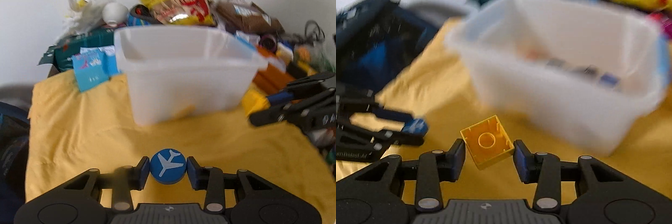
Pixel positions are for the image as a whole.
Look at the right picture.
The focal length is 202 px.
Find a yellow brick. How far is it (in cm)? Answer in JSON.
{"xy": [487, 141], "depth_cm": 13.7}
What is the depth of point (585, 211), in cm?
5.0
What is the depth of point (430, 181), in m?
0.069
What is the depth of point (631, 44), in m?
0.263
